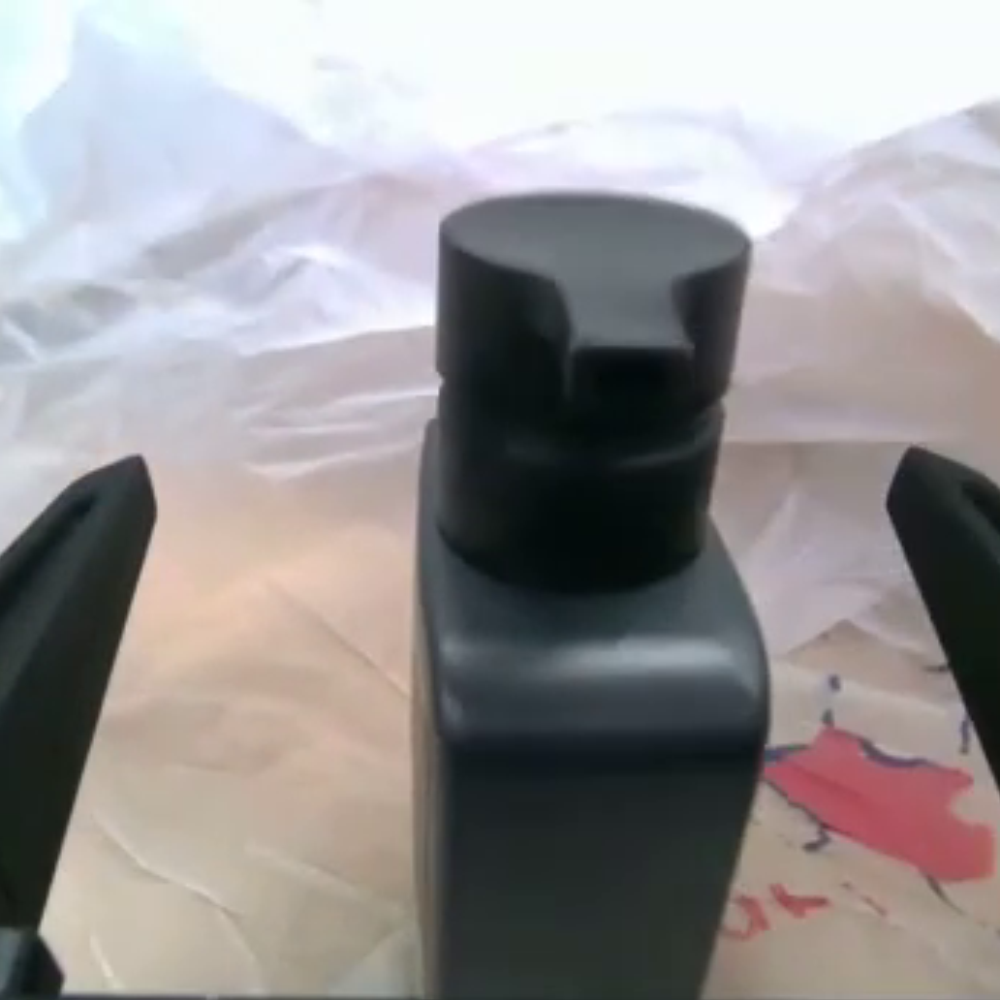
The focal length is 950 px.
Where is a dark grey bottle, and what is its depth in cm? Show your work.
Pixel: (594, 693)
Edge pixels: (417, 598), (748, 598)
Size in the image = 748 - 417 = 331 px
True size ≈ 3.6 cm
Distance from the camera = focal length * true size / size in the image = 950 * 3.6 / 331 = 10.3 cm
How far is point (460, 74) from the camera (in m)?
0.15
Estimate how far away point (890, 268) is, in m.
0.17
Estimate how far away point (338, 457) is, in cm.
24.2
